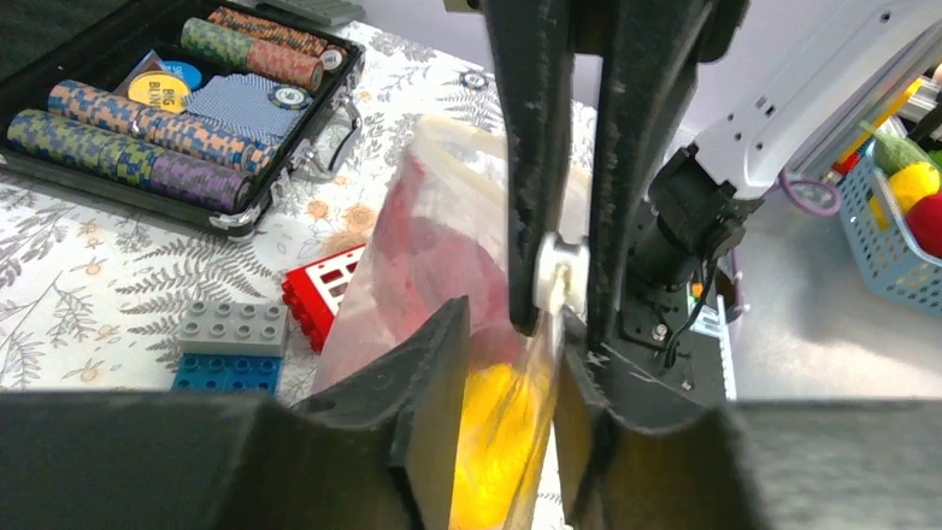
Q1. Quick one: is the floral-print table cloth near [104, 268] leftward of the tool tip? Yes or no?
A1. Yes

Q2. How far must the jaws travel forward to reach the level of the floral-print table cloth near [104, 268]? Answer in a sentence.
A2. For the fingertips to be even with the floral-print table cloth near [104, 268], the arm must advance 156 mm.

